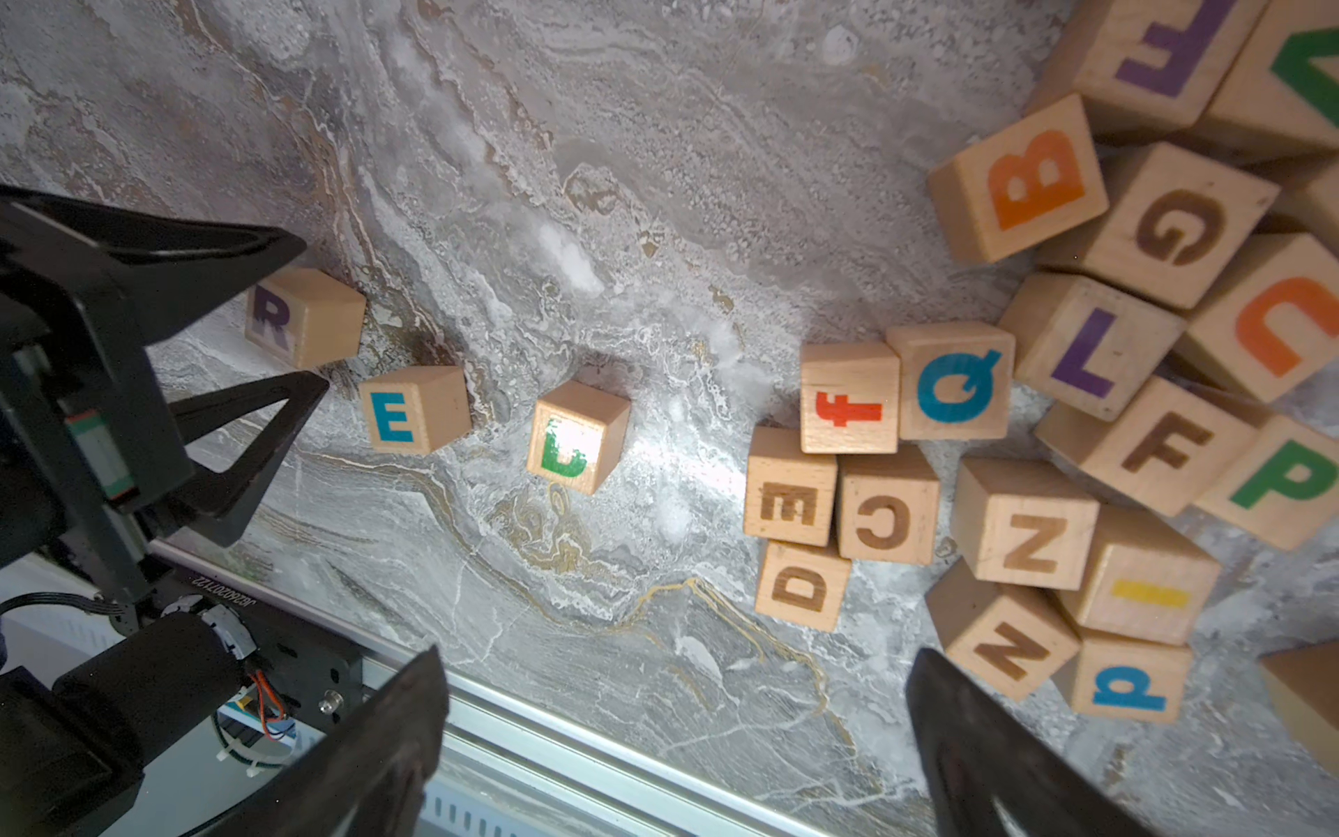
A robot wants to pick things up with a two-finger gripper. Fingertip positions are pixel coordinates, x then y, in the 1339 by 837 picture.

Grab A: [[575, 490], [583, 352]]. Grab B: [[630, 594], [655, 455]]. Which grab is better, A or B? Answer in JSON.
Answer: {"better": "A", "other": "misses"}

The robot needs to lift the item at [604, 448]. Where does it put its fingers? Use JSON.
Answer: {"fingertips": [[576, 500], [605, 346]]}

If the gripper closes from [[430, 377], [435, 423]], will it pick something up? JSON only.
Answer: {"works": false, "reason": "too_narrow"}

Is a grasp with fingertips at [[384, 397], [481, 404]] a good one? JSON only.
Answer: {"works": true}

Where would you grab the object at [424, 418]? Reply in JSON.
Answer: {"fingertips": [[421, 338], [444, 459]]}

